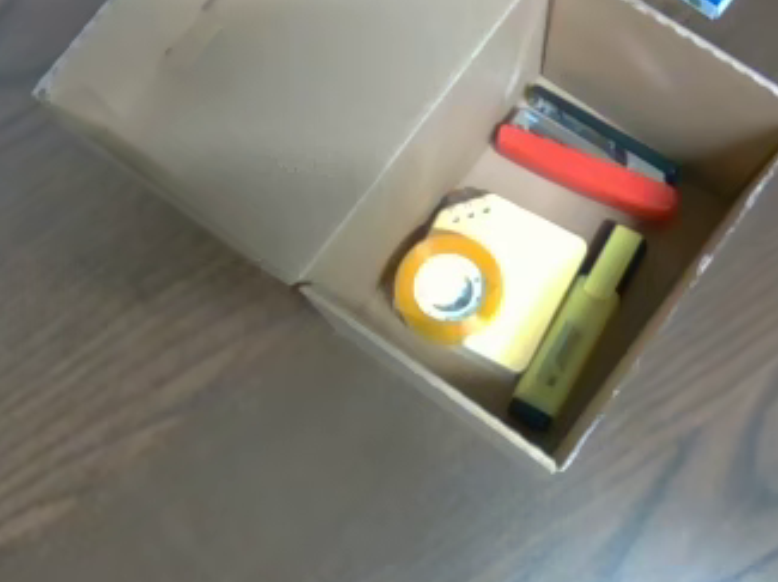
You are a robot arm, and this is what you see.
Question: To shift the view from the flap lid seen at (262, 63) toward the yellow tape roll seen at (448, 286), should the camera pan left or right?
Answer: right

Question: If pixel rows were numbered from the bottom of the photo upward, which of the flap lid seen at (262, 63) or the yellow tape roll seen at (448, 286) would sit on a lower-numbered row?
Answer: the yellow tape roll

Question: Of the two ends of the x-interval covering the yellow tape roll seen at (448, 286) and the flap lid seen at (262, 63), which, right or left, is set by the flap lid seen at (262, 63)?
Answer: left

